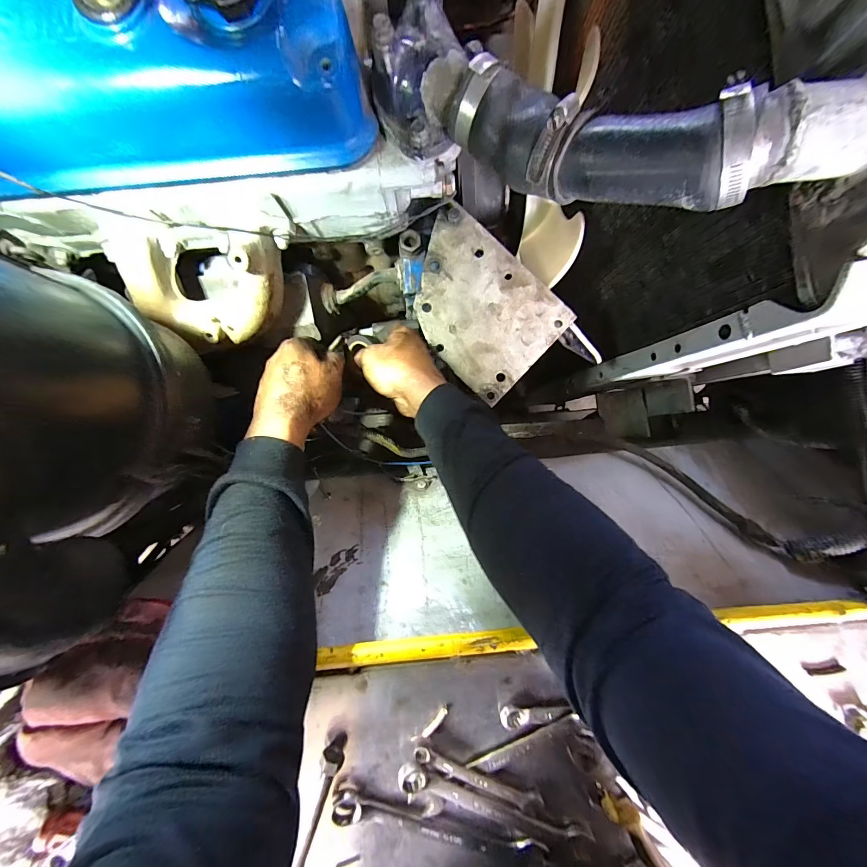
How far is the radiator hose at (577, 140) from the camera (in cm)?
25.0
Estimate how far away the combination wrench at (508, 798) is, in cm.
29.5
